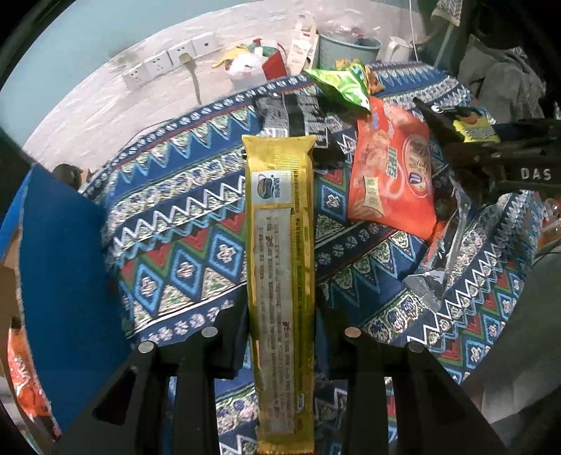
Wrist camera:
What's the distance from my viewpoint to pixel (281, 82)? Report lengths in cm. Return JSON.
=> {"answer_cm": 22.2}
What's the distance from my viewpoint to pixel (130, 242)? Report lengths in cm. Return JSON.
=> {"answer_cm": 16.4}
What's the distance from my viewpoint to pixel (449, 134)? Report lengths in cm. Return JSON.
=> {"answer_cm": 11.6}
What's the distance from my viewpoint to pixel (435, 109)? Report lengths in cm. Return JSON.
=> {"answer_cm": 12.0}
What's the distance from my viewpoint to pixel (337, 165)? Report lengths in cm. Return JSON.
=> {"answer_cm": 20.9}
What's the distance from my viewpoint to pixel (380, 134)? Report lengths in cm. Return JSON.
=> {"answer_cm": 18.1}
